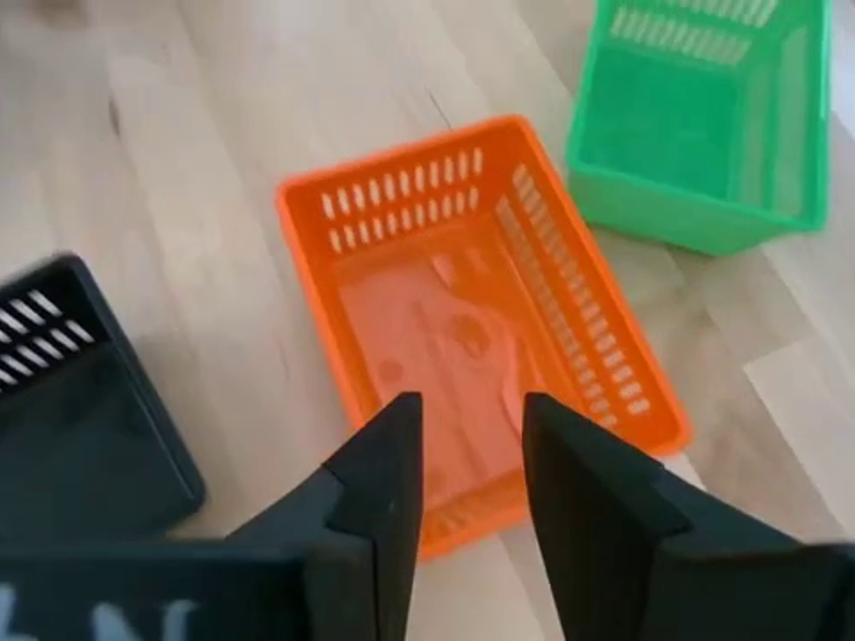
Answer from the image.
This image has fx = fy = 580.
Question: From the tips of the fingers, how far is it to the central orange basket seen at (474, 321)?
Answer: around 17.4 centimetres

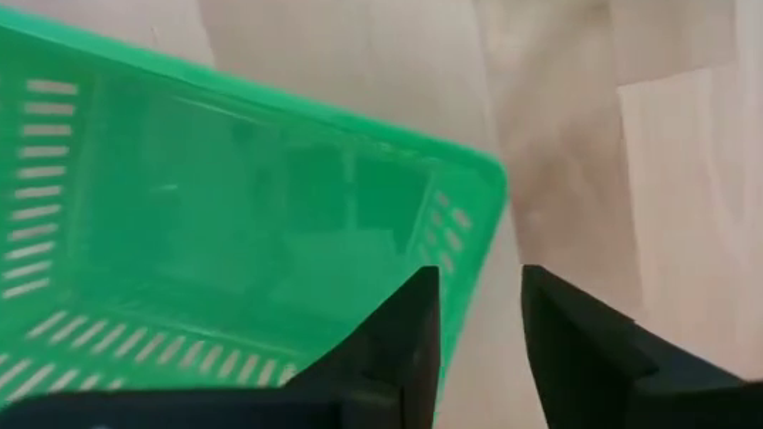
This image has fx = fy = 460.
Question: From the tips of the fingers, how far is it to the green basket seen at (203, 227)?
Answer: around 11.9 centimetres

